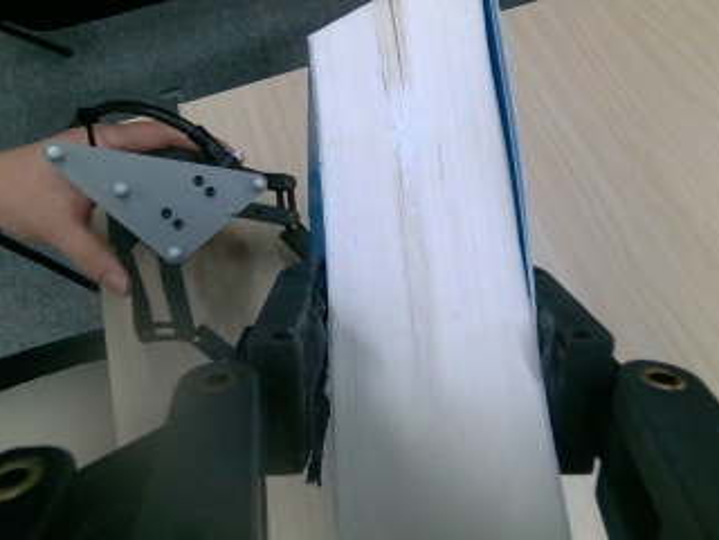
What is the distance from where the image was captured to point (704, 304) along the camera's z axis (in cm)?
31.9

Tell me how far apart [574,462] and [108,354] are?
0.33 meters

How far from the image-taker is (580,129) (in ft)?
1.25

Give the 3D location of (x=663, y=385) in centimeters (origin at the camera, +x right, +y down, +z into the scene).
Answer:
(4.3, 1.6, 6.7)

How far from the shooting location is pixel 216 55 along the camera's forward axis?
133.7cm

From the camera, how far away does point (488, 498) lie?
0.07 m

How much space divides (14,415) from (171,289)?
236 mm

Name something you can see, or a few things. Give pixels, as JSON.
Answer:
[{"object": "white page block", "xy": [430, 280]}]

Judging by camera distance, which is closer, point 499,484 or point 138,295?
point 499,484

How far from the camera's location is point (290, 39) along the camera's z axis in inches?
52.57

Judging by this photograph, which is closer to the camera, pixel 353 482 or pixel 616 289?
pixel 353 482

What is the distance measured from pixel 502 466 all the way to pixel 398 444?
1.6 cm

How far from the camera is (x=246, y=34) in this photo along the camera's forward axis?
4.454 ft

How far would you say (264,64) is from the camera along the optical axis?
1312 mm

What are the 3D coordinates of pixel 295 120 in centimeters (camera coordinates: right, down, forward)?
(-5.3, -12.4, 40.5)

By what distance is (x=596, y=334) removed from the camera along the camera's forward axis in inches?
2.95

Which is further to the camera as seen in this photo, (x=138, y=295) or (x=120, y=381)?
(x=120, y=381)

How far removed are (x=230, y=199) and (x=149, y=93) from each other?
4.120 feet
